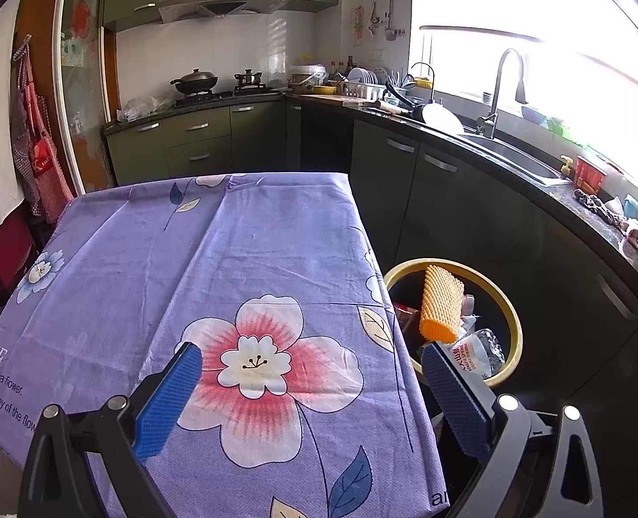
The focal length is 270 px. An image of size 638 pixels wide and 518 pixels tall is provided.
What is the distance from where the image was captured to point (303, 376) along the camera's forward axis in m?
0.215

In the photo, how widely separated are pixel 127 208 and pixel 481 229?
851 millimetres

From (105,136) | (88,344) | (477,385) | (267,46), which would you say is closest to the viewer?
(477,385)

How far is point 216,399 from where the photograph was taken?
0.191m

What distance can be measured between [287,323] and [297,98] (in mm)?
1585

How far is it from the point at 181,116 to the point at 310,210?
1.601m

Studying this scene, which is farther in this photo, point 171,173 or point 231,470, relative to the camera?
point 171,173

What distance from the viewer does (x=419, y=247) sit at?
0.909m

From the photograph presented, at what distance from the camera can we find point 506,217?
1.827 feet

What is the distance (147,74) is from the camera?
1.459 m

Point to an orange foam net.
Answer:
[440, 309]

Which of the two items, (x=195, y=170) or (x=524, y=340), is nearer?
(x=524, y=340)

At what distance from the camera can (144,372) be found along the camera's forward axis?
19.7 cm

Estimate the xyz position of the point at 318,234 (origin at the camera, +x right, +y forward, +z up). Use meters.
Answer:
(-0.001, 0.379, 0.034)

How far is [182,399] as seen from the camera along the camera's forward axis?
0.084m

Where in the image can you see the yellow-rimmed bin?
(511, 315)

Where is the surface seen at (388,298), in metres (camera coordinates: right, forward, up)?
(0.077, 0.293, -0.044)

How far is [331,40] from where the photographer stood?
1676 millimetres

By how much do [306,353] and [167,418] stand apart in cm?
17.1
